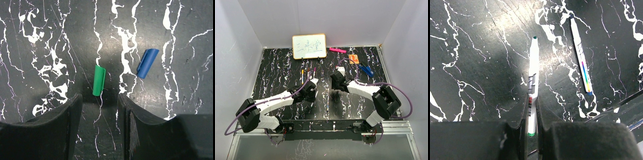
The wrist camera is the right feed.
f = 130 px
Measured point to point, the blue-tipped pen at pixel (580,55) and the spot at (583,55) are 0.4 cm apart.
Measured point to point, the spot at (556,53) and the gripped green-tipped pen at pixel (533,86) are 9.4 cm apart.
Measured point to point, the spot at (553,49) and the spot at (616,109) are 18.5 cm apart.
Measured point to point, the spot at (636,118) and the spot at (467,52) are 35.3 cm apart.
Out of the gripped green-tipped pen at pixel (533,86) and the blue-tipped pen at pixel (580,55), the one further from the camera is the blue-tipped pen.
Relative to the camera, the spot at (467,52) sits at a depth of 17.7 cm.
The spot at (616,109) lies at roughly 26.2 cm from the camera.
